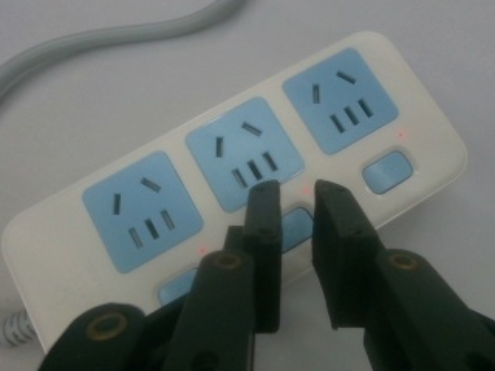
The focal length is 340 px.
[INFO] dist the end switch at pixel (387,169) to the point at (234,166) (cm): 5.6
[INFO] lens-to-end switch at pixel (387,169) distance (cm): 12.1
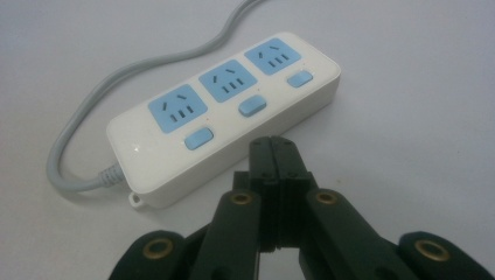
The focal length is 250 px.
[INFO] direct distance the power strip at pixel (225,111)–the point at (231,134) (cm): 2.0
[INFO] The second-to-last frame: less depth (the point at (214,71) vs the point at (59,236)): point at (59,236)
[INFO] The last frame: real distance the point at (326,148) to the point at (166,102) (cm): 12.1
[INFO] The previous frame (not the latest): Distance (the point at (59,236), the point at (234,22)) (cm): 12.7
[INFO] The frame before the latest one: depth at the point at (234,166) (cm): 12.4
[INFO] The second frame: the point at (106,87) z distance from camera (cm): 24.0
